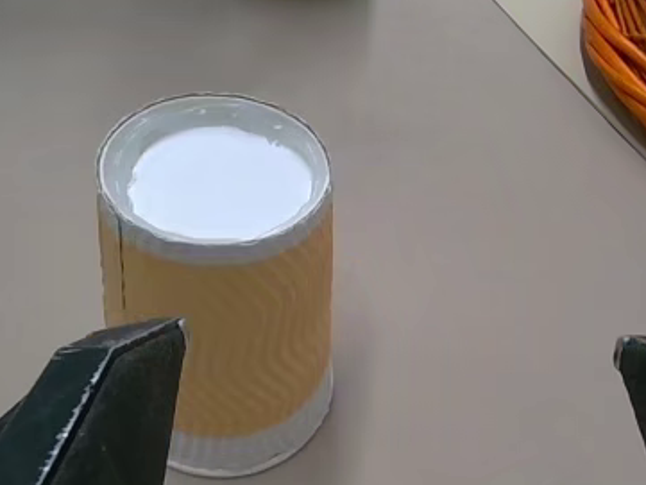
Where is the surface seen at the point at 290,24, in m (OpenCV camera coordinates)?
(-0.016, -0.109, 0.367)

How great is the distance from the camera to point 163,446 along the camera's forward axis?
0.304 feet

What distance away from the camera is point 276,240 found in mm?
155

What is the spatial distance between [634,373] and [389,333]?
14.3cm

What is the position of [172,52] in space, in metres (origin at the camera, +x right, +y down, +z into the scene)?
(-0.069, -0.087, 0.339)

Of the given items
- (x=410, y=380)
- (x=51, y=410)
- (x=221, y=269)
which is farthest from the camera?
(x=410, y=380)

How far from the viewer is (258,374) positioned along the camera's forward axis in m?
0.170

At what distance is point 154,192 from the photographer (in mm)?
161

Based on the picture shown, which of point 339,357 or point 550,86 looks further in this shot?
point 550,86

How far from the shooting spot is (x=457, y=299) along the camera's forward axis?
0.251 m

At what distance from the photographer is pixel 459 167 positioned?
30.4cm

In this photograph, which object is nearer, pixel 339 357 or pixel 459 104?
pixel 339 357

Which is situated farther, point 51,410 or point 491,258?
point 491,258

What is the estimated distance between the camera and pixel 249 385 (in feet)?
0.561

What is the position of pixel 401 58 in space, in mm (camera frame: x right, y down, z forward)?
(39, -91, 359)

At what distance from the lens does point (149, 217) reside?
155 mm

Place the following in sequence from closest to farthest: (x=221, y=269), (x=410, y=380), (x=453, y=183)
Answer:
(x=221, y=269)
(x=410, y=380)
(x=453, y=183)

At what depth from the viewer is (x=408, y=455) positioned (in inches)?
8.07

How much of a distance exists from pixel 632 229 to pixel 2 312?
0.780 ft

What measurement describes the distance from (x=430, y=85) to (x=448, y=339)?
0.152 meters

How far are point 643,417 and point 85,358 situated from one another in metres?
0.072

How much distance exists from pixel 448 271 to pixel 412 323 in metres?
0.030

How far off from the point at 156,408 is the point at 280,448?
0.365 feet
